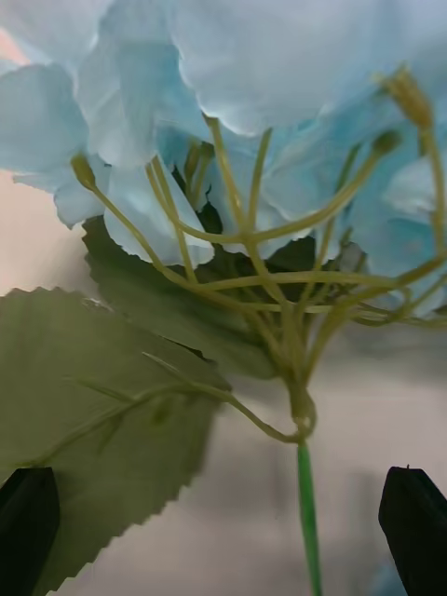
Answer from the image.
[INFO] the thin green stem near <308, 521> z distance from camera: 127 mm
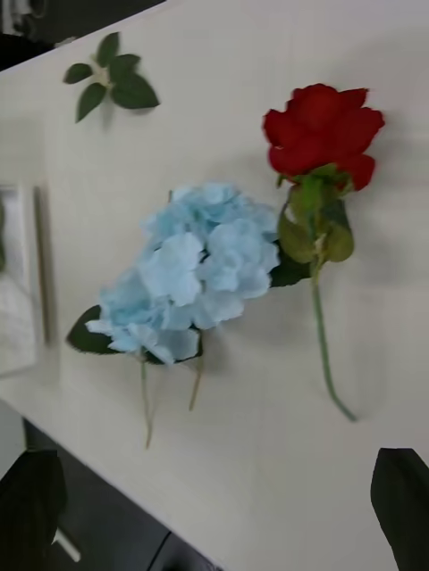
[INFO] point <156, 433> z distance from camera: 534 mm
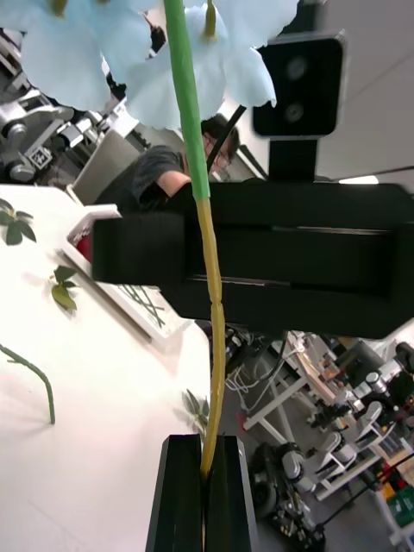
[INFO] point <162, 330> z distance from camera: 876 mm
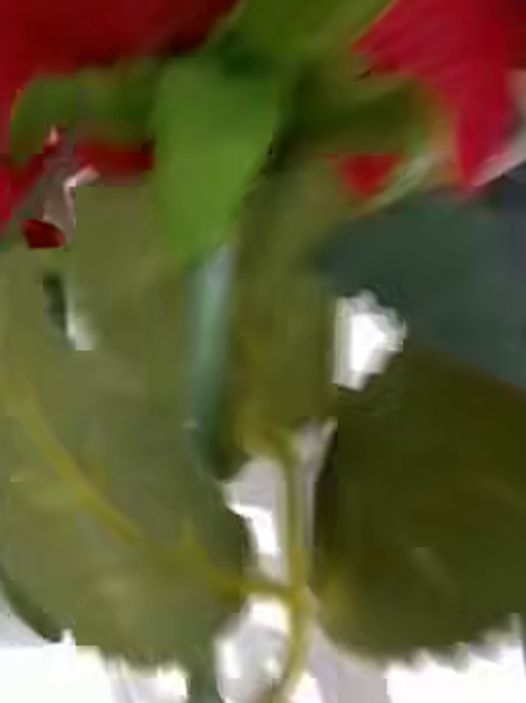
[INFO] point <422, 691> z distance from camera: 353 mm
